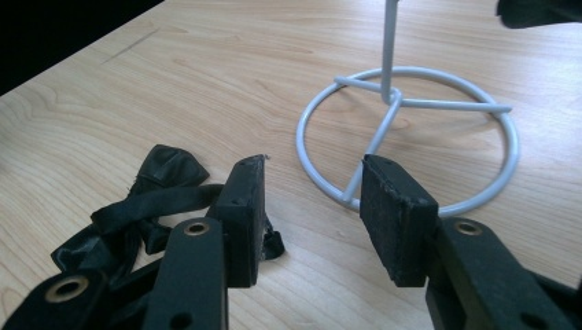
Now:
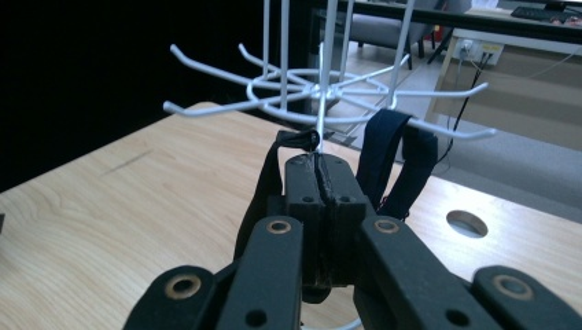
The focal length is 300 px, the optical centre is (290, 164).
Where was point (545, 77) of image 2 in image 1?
out of view
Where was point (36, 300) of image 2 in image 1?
[27, 201]
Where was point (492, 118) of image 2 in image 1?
out of view
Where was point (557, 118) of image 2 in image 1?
out of view
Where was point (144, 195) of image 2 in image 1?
[150, 75]
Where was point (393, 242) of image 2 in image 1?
on the gripper
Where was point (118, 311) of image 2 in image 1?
hidden
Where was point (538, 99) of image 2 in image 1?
out of view
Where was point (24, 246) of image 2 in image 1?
[16, 147]
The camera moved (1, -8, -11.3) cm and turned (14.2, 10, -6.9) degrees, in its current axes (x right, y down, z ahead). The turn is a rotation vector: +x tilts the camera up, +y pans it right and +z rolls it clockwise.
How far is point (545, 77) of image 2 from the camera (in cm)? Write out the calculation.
Same point in image 1: out of view, so can't triangulate
Estimated depth ≈ 115.9 cm
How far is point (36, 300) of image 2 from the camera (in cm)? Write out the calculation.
Same point in image 1: (27, 201)
Lens distortion: small
Without the rotation = (27, 201) rotated by (-14.2, -10, 6.9) degrees = (-113, 252)
Shift in x = -113 - 36 = -149 px
Pixels from centre = -113 - 290 = -403 px
Depth = (focal length · move right - pixels from centre · move ahead) / shift = (300 · 1 - (-403) · (-11.3)) / (-149) = (300 - 4553.9) / (-149) = -4253.9 / (-149) = 28.5 cm
